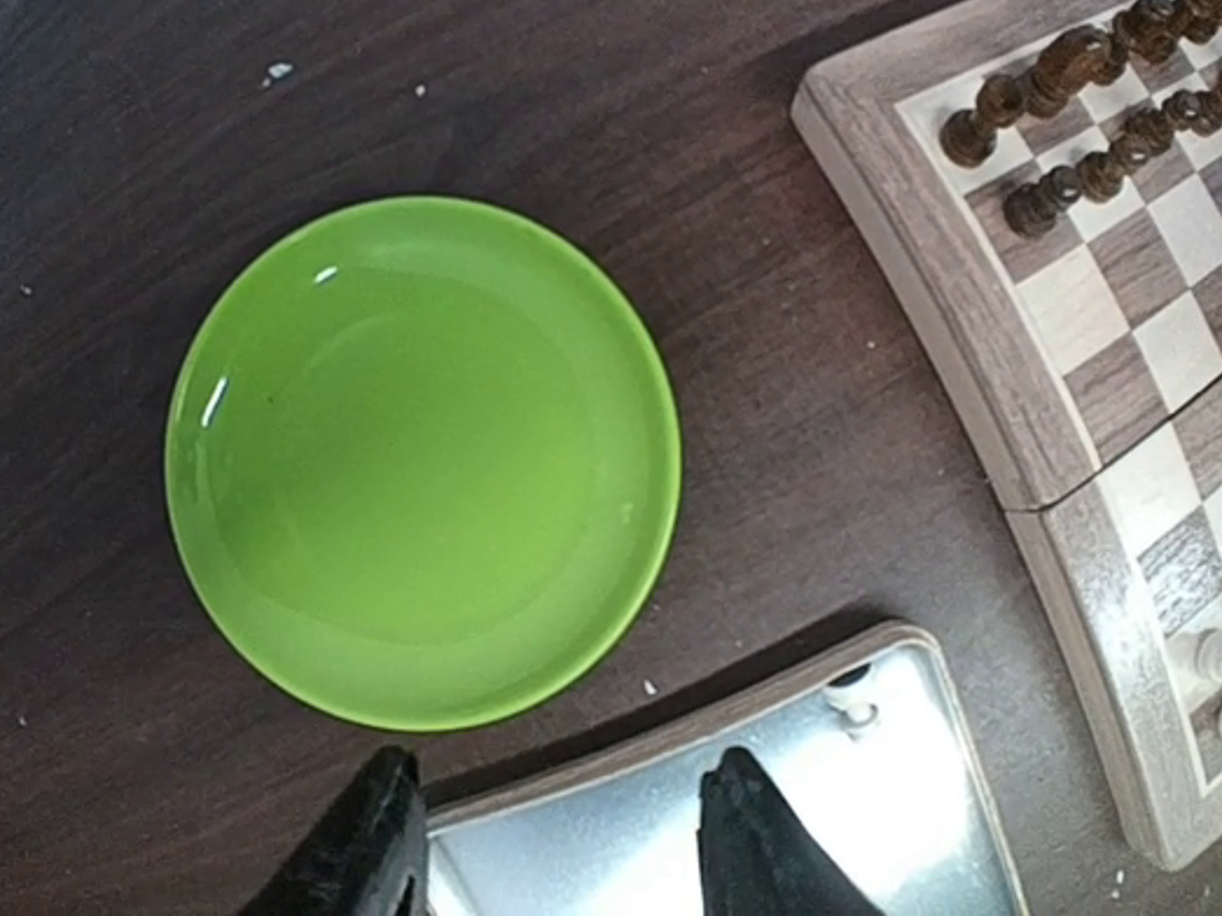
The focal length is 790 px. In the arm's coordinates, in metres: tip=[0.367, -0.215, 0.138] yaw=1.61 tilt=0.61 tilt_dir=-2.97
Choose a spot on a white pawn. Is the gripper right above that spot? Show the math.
White pawn: at (1216, 664)
Spot straight below the gripper: (600, 650)
Error right in the image ≈ 0.189 m
Error up in the image ≈ -0.019 m
Image right, in the arm's axes = (cos(yaw), sin(yaw)) = (cos(1.61), sin(1.61)) = (-0.039, 0.999)
Image up, in the arm's axes = (-sin(yaw), cos(yaw)) = (-0.999, -0.039)
Move = error right × image right + error up × image up = 0.189 × (-0.039, 0.999) + (-0.019) × (-0.999, -0.039) = (0.012, 0.190) m
Goal = tip + move = (0.367, -0.215) + (0.012, 0.190) = (0.379, -0.025) m
Length of the move = √(0.012² + 0.190²) = 0.190 m
Lined up (within 0.02 m)? 0.190 ≥ 0.02, so no
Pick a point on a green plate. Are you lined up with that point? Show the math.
Green plate: at (421, 449)
Spot straight below the gripper: (600, 650)
Error right in the image ≈ -0.052 m
Error up in the image ≈ 0.055 m
Image right, in the arm's axes = (cos(yaw), sin(yaw)) = (cos(1.61), sin(1.61)) = (-0.039, 0.999)
Image up, in the arm's axes = (-sin(yaw), cos(yaw)) = (-0.999, -0.039)
Move = error right × image right + error up × image up = -0.052 × (-0.039, 0.999) + 0.055 × (-0.999, -0.039) = (-0.053, -0.054) m
Goal = tip + move = (0.367, -0.215) + (-0.053, -0.054) = (0.314, -0.269) m
Length of the move = √((-0.053)² + (-0.054)²) = 0.076 m
Lined up (within 0.02 m)? 0.076 ≥ 0.02, so no
